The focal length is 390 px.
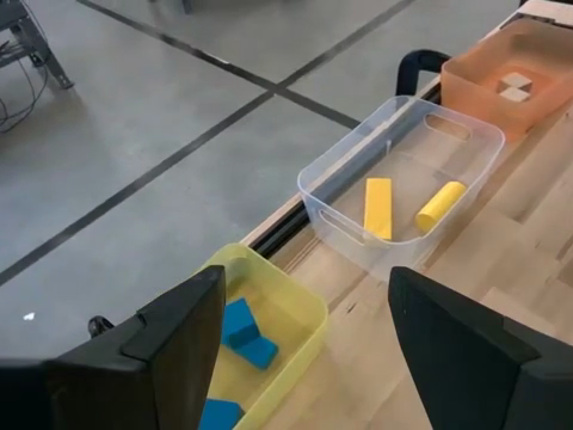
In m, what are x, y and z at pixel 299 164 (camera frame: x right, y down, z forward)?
(0.055, -0.229, 1.760)

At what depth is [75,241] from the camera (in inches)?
64.17

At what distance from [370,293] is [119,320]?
3.995ft

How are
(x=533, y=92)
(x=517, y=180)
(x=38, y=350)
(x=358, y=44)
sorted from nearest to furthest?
1. (x=517, y=180)
2. (x=533, y=92)
3. (x=38, y=350)
4. (x=358, y=44)

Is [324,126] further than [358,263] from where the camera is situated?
Yes

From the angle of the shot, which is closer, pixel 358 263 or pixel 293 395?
pixel 293 395

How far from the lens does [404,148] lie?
520mm

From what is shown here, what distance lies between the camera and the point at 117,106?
230.0 cm

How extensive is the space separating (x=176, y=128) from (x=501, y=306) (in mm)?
1968

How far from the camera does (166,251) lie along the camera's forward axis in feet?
5.032

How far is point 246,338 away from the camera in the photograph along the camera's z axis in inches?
13.87

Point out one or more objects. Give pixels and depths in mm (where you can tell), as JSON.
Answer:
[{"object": "yellow bin", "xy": [295, 303], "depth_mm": 374}, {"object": "orange bin", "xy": [522, 66], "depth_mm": 590}, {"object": "clear bin", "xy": [396, 155]}]

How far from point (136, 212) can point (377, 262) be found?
59.65 inches

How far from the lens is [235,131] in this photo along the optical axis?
6.515 ft

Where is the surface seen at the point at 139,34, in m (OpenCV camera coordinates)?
(-1.132, -1.387, 2.938)

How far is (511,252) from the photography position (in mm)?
402

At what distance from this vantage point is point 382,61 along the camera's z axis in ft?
7.305

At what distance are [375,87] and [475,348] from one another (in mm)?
2162
